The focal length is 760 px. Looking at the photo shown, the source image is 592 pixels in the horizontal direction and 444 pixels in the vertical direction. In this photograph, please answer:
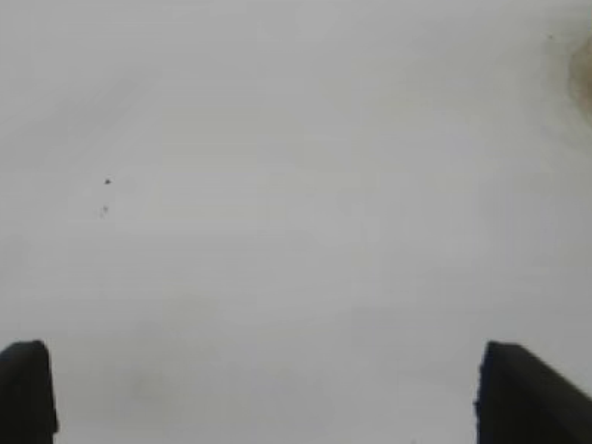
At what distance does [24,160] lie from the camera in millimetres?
456

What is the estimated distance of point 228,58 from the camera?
1.658ft

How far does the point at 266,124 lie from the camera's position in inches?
18.53

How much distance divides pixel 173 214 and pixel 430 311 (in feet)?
0.50

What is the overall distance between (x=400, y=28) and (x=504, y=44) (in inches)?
2.70

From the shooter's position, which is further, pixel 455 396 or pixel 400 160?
pixel 400 160

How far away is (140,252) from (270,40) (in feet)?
0.60

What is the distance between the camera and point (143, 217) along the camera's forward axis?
430 mm

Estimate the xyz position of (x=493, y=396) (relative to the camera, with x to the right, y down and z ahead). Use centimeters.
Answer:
(3.1, 2.7, 12.0)

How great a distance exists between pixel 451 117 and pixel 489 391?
37.0 centimetres

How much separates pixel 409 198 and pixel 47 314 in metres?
0.21

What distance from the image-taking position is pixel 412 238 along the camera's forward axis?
0.42 meters

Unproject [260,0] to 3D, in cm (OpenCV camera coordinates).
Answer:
(-2.5, -15.6, 53.8)

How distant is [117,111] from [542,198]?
0.26 metres

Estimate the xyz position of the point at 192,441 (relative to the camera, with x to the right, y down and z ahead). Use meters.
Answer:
(-0.049, 0.104, 0.358)

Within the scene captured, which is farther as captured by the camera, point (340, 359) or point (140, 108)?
point (140, 108)

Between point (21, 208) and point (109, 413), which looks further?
point (21, 208)

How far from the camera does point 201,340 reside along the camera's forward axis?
0.39 metres

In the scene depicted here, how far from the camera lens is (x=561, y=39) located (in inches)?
20.29

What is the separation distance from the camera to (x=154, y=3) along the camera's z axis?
53.8cm

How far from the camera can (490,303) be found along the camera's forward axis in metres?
0.40
